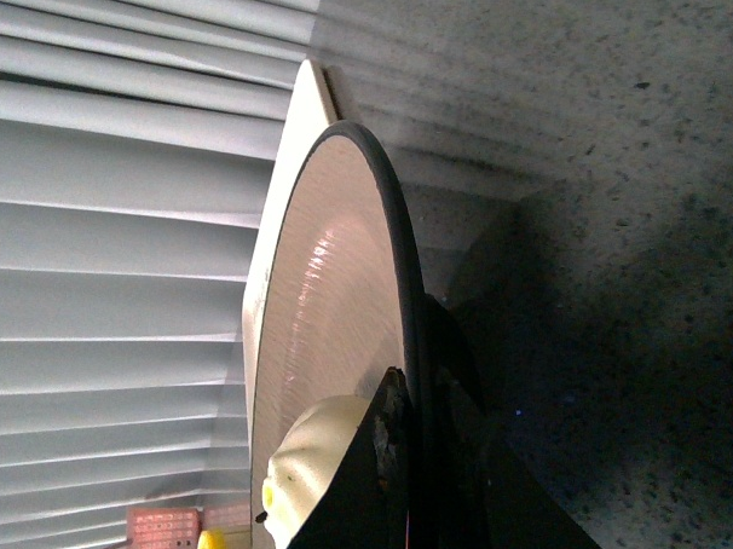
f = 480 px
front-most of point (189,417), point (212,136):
point (212,136)
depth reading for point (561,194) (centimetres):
15
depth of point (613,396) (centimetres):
13
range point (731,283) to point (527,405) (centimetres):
7
